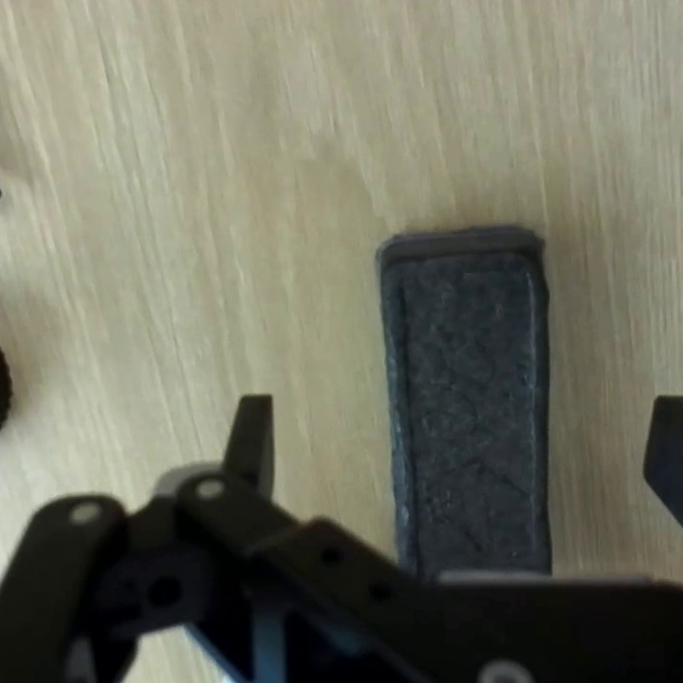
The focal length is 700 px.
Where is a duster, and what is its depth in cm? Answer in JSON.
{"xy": [473, 409], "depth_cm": 20.9}
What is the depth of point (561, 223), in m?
0.218
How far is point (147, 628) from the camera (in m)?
0.115
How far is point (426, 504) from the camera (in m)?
0.220
